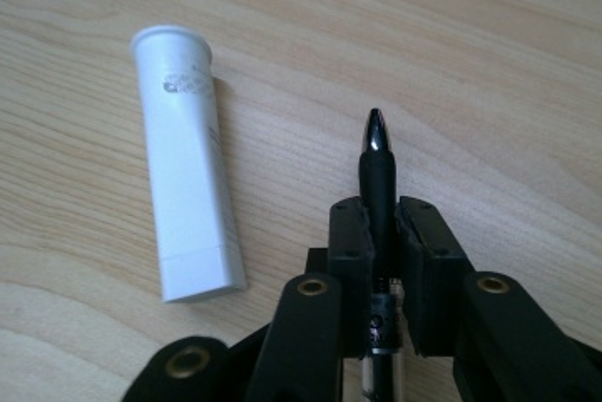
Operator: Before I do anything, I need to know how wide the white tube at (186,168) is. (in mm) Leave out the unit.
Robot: 21
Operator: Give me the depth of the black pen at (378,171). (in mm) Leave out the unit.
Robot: 99
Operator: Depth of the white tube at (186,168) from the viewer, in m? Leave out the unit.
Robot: 0.108
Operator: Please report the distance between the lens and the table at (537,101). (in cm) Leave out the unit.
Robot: 14.0
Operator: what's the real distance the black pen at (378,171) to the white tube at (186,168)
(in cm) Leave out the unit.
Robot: 5.8
